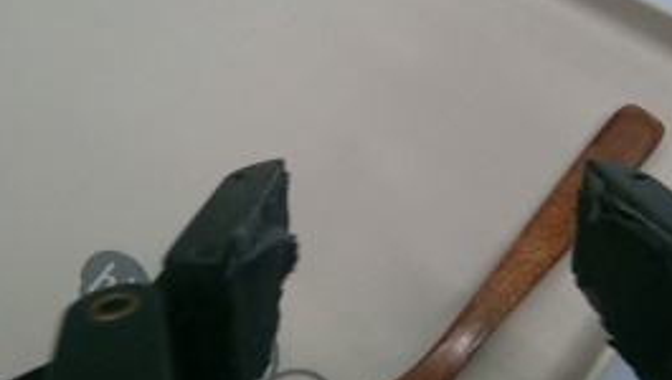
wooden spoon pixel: column 510, row 285
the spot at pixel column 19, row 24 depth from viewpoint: 22.8 cm.
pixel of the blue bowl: Not in frame.
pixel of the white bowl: White bowl not visible.
